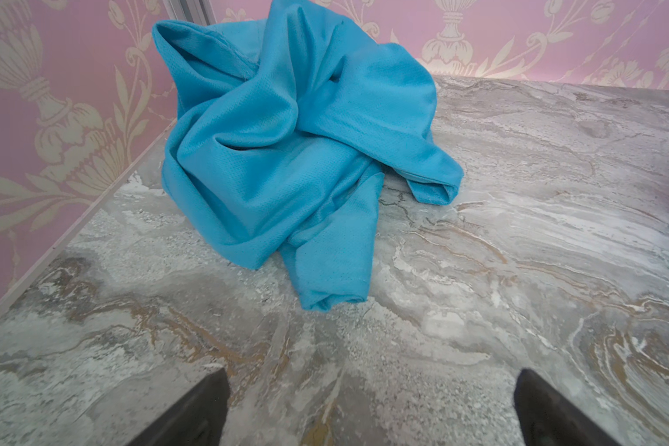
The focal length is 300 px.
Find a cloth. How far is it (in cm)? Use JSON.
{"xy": [306, 103], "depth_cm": 22.7}
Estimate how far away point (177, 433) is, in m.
0.07
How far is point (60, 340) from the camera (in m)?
0.16
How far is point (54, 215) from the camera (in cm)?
25.3
